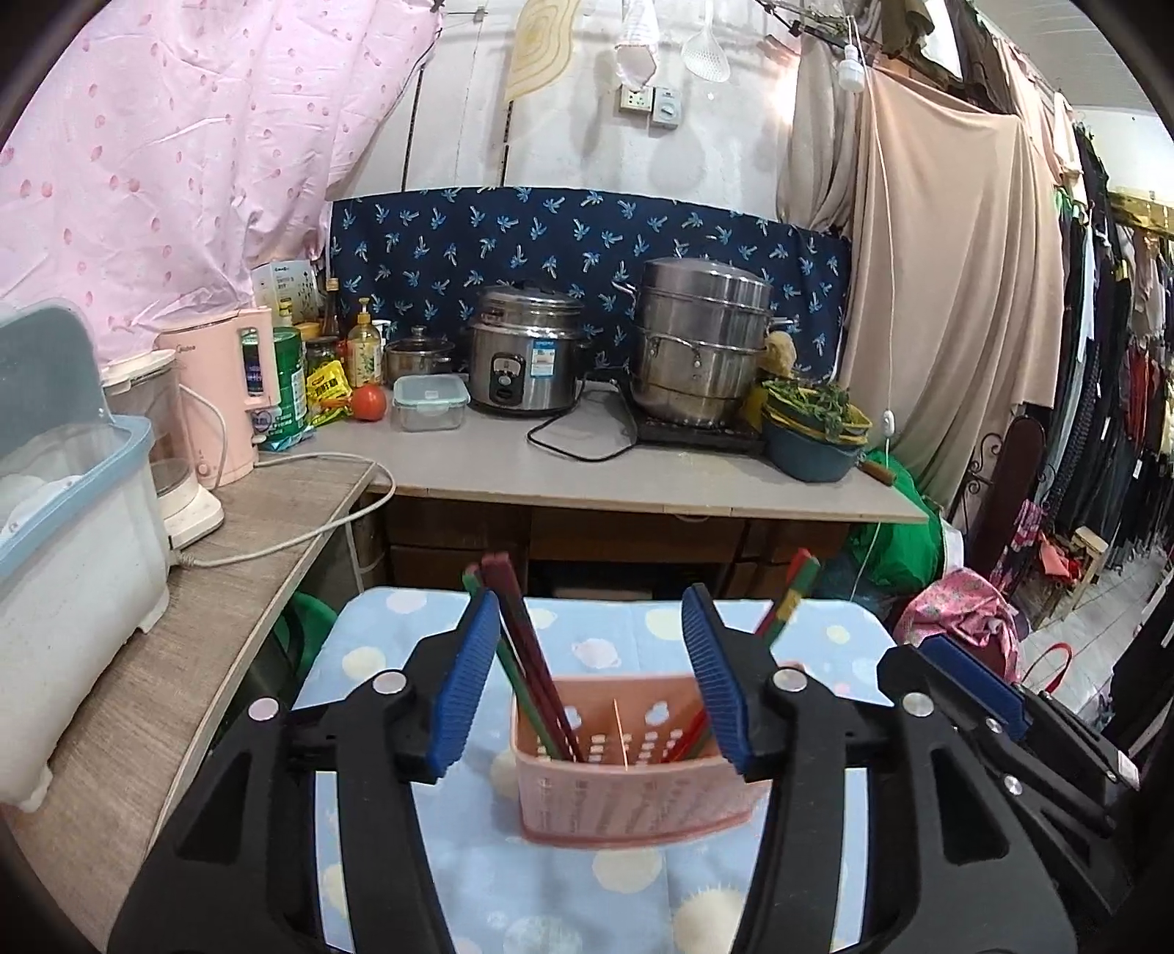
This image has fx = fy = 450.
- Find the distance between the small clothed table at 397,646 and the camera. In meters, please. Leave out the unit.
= 0.416
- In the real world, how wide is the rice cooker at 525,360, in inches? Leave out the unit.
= 9.2
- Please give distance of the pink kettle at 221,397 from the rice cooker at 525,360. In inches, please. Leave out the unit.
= 22.5
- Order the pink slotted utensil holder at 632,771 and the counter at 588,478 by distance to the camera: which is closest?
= pink slotted utensil holder
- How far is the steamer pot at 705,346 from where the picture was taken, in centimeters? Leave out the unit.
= 77.9
